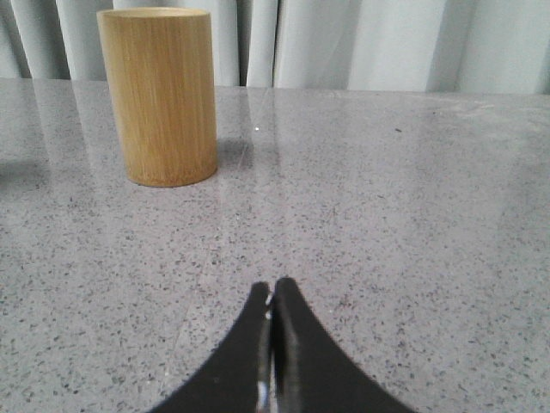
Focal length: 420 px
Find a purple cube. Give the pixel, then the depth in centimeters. Not in frame
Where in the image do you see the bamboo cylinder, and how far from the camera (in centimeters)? (159, 96), 31 centimetres
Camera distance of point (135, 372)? 19 centimetres
